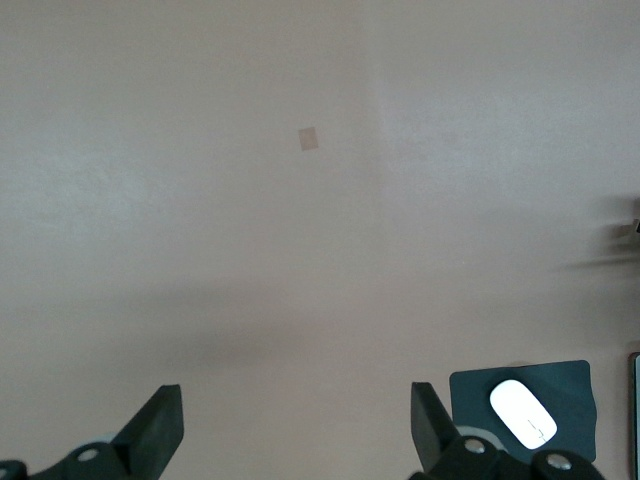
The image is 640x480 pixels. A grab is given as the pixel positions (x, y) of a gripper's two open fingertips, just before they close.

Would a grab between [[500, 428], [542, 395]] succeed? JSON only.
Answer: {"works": true}

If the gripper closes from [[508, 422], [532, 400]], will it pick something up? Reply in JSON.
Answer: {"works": false, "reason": "too_narrow"}

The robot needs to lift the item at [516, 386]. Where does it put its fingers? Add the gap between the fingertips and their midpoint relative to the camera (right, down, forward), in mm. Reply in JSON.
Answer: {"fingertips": [[498, 427], [541, 394]], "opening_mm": 78, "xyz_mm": [289, 245, 564]}

